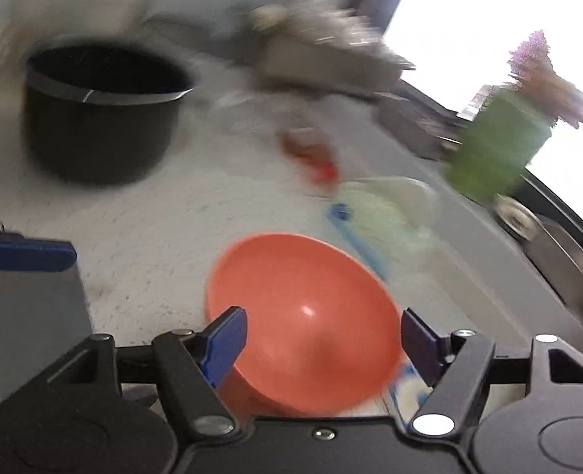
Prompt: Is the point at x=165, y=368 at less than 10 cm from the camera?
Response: yes

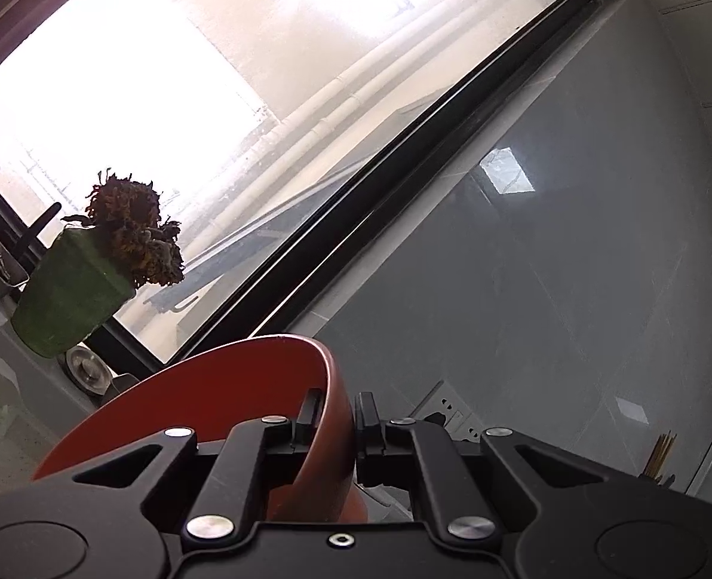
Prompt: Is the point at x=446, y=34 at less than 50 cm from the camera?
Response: no

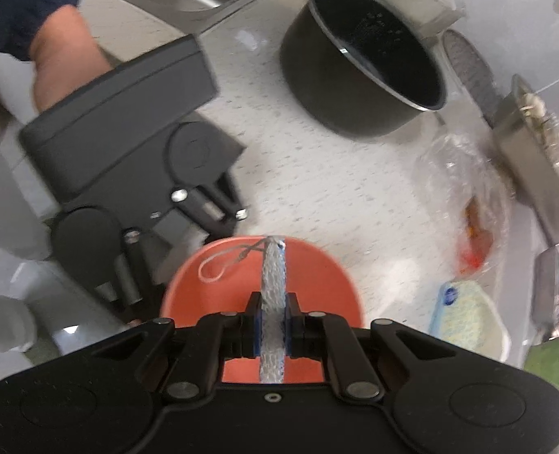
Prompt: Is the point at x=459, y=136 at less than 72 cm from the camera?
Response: yes

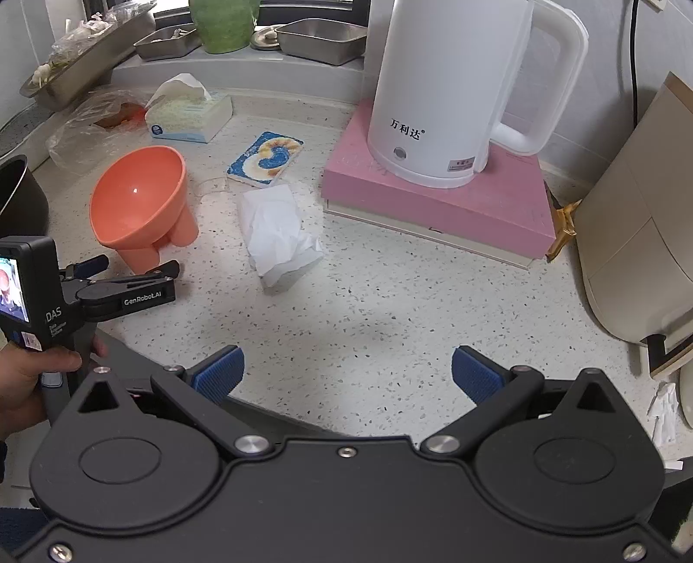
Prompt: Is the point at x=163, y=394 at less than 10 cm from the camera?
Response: yes

